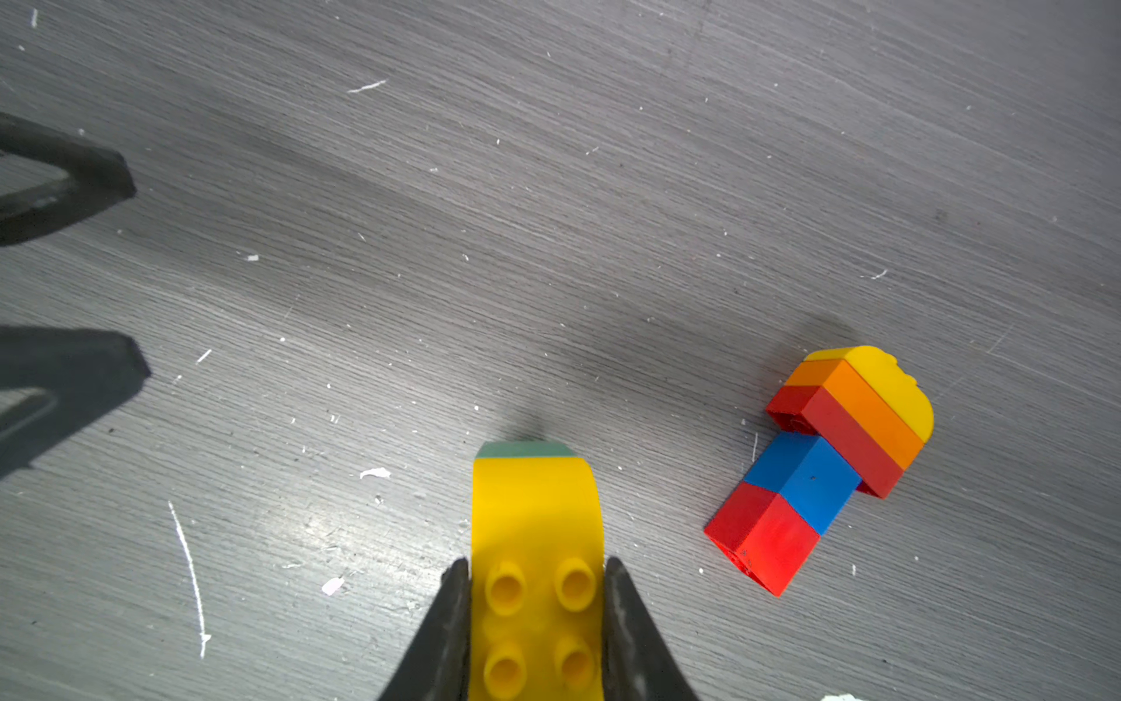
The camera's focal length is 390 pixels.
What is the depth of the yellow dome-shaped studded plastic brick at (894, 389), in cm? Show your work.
Real size: about 6.1 cm
Endpoints: (835, 348), (933, 416)
Size in the image = sqrt((933 - 835)^2 + (416 - 348)^2) = 119 px
Depth = focal length * real size / size in the image = 390 * 6.1 / 119 = 20.0 cm
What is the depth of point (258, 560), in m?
0.212
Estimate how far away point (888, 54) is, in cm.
26.2
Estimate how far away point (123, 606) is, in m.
0.205
